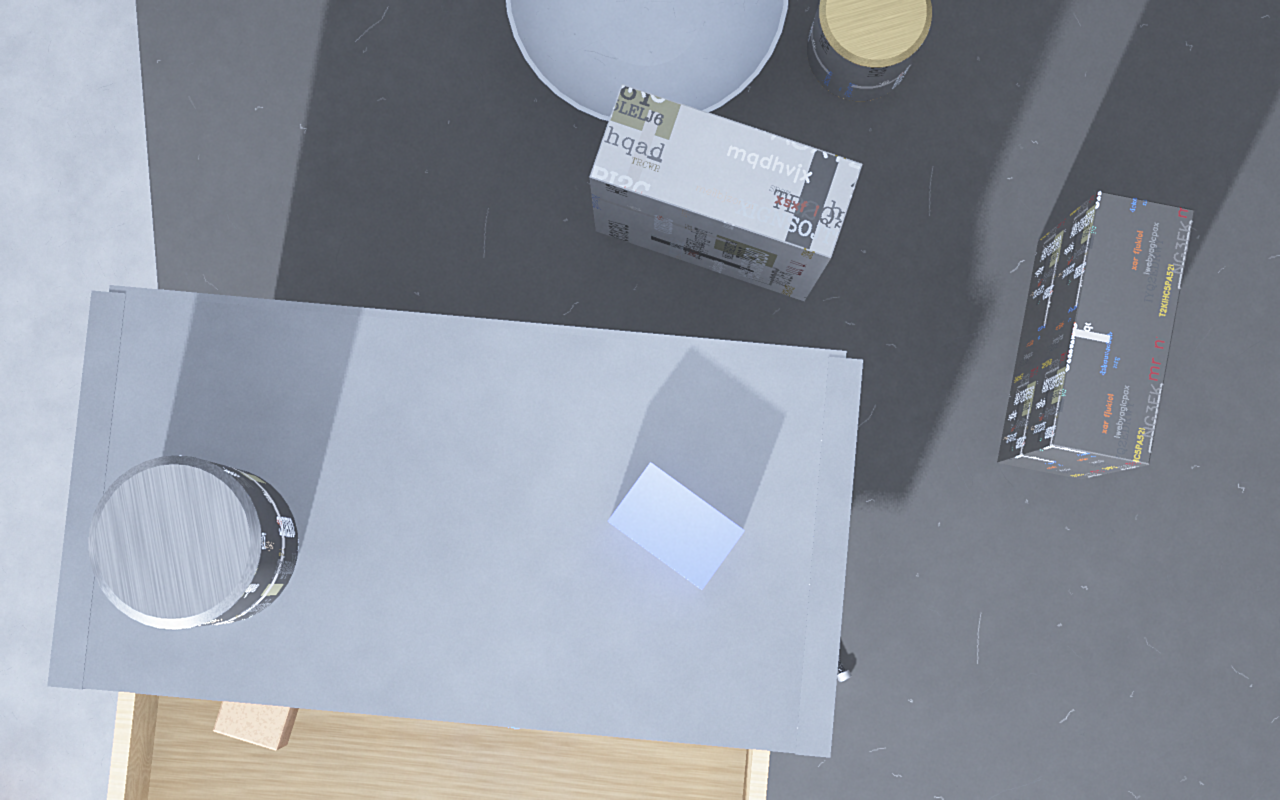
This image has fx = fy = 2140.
In terms of distance to the camera, which is greater: the box at pixel (719, 193) or the can at pixel (191, 543)?

the box

How far from the camera would you say the spot at (637, 665) is?

1.02 metres

Who is nearer to the camera, the spot at (245, 293) or the spot at (43, 99)?

the spot at (245, 293)

I'd like to know the distance between the can at pixel (191, 543) and the box at pixel (719, 193).

0.49 metres

What is the depth value of the spot at (107, 725)?

2.27 metres

How far is the spot at (354, 300) from where the picture was taken?

1.49 metres

Which object lies further away from the lens, the spot at (227, 735) or the spot at (57, 720)?

the spot at (57, 720)

